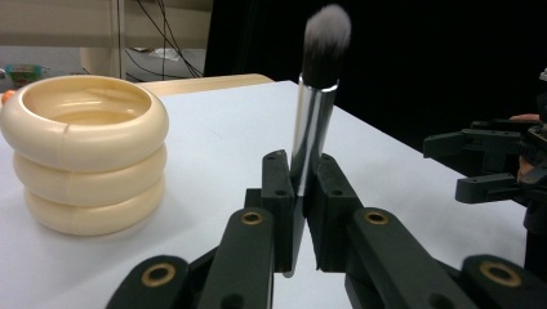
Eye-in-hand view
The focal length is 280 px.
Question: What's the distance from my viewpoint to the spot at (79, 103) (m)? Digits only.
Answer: 0.232

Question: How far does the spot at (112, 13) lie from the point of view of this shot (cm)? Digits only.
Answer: 142.3

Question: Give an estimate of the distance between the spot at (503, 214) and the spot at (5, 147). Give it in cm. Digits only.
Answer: 62.7

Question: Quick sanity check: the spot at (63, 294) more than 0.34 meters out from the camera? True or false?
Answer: False

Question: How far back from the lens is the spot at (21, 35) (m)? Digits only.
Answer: 1.224

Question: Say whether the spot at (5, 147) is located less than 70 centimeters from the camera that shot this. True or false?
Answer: True

